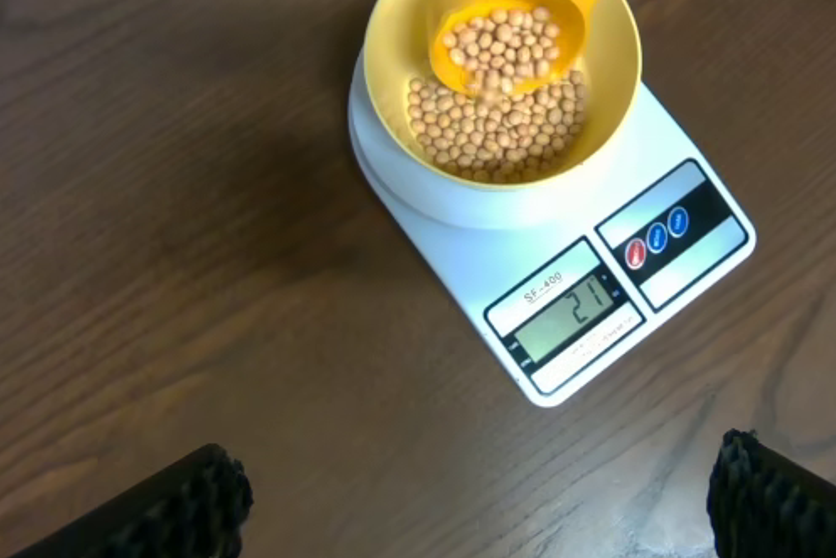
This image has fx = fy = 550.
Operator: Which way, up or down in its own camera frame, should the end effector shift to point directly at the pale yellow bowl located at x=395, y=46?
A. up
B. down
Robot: A.
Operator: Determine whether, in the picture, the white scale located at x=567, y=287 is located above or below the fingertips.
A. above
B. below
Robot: A.
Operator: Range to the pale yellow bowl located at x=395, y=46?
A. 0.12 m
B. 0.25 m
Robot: B.
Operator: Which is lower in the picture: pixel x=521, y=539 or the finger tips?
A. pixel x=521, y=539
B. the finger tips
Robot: A.
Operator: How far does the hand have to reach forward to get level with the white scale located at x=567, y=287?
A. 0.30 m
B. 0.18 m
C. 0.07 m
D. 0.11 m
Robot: B.
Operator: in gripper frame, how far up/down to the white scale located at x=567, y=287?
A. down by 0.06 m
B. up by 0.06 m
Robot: A.
